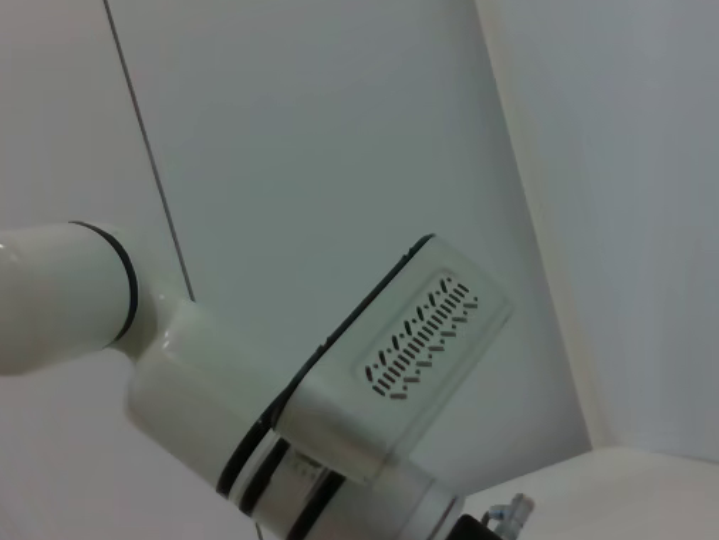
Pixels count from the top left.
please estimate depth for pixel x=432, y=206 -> 35.1 inches or so.
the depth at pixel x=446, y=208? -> 35.3 inches from the camera.
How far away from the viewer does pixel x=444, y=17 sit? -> I'd estimate 35.4 inches.
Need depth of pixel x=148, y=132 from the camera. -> About 31.2 inches from the camera.
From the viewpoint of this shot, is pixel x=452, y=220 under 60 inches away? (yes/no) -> Yes.
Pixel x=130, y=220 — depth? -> Around 30.9 inches.
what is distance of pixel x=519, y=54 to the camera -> About 34.8 inches.
